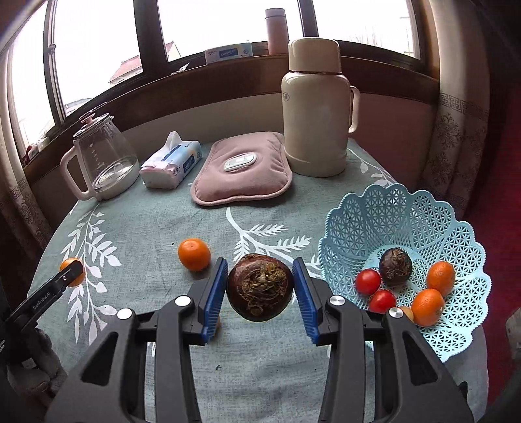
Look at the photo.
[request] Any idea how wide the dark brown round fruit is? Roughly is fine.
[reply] 38 mm
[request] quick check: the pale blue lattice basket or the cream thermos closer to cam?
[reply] the pale blue lattice basket
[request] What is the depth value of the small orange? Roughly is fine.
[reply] 215 mm
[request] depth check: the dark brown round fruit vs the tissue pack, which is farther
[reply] the tissue pack
